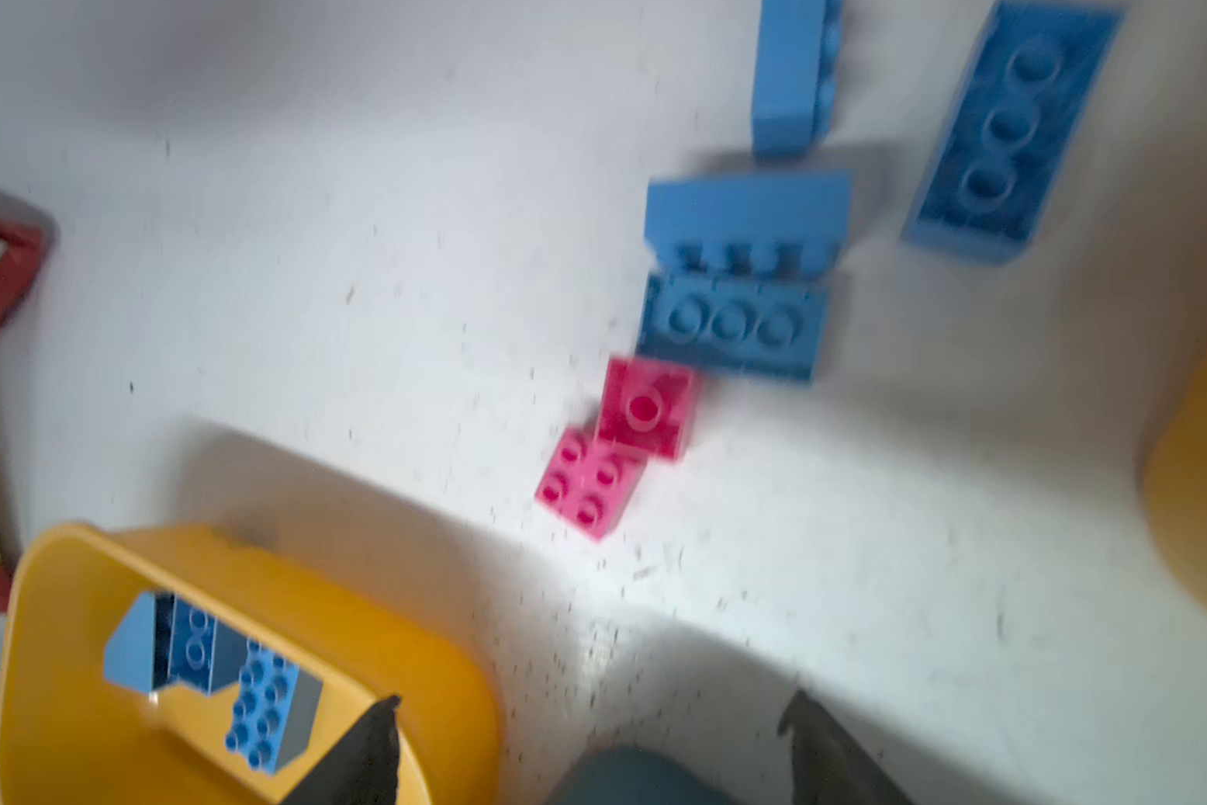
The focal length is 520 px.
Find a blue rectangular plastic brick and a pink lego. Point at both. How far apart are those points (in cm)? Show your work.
Blue rectangular plastic brick: at (1045, 39), depth ≈ 15.0 cm
Pink lego: at (590, 476), depth ≈ 19.9 cm
Gap in the image plane ≈ 17.9 cm
Depth gap = 19.9 - 15.0 = 4.9 cm
Distance = √(gap in the image plane² + depth gap²) = √(17.9² + 4.9²) = 18.6 cm
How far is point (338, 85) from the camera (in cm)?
25.9
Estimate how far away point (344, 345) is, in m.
0.260
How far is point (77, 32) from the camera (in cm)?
32.5
